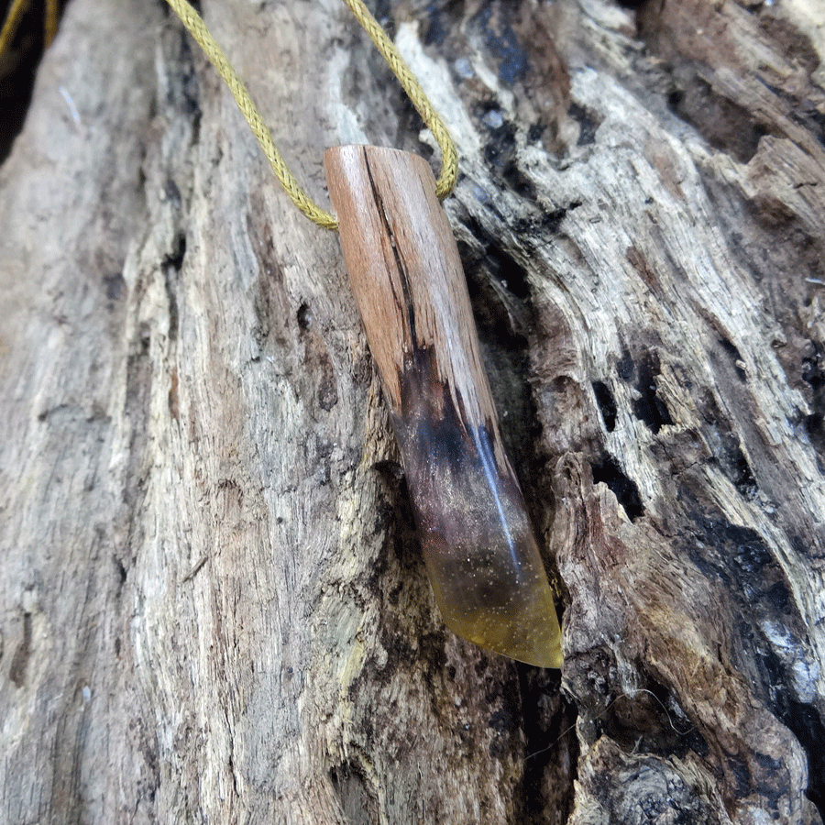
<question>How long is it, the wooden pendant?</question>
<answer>5.9 centimetres</answer>
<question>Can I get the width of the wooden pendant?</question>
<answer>1.1 centimetres</answer>
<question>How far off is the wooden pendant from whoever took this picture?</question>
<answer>9.6 centimetres</answer>
